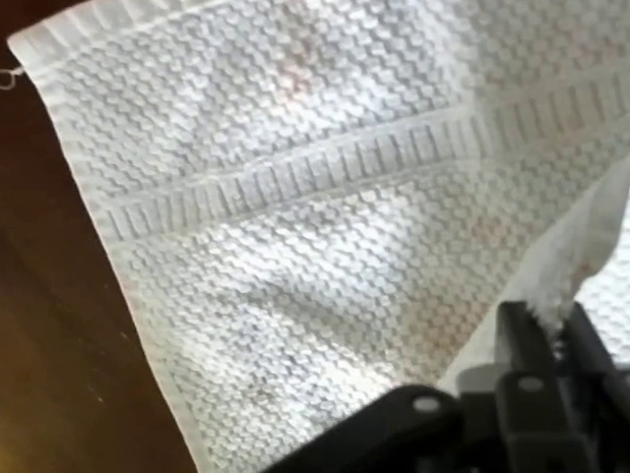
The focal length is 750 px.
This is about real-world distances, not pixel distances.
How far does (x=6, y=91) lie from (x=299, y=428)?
150 mm

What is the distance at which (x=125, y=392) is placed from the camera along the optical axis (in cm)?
29.3

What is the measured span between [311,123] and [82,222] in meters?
0.095

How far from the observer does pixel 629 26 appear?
0.184m

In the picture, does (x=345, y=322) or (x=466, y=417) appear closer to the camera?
(x=466, y=417)

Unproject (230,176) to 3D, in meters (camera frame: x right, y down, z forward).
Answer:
(-0.026, -0.019, 0.241)

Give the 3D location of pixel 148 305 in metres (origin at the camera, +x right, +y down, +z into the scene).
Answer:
(-0.057, 0.025, 0.271)

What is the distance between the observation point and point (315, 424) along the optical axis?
0.264 meters

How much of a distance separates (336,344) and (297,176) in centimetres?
5.8

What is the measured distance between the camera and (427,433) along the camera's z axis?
4.35 inches

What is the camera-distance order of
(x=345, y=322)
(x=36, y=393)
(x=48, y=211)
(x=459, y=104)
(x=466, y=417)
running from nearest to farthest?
(x=466, y=417) < (x=459, y=104) < (x=345, y=322) < (x=48, y=211) < (x=36, y=393)

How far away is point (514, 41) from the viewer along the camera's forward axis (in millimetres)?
197

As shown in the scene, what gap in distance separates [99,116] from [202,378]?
3.81 inches

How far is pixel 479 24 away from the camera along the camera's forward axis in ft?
0.655

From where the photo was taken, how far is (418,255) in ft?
0.749

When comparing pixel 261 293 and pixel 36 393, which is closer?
pixel 261 293

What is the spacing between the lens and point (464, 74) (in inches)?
8.08

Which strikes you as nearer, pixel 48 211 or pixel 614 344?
pixel 614 344

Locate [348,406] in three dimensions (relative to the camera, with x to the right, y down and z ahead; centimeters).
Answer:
(1.2, 5.9, 25.8)

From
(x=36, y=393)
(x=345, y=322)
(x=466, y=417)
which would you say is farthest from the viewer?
(x=36, y=393)

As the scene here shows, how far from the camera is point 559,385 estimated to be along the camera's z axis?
12.3 cm

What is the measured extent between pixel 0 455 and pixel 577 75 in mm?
274
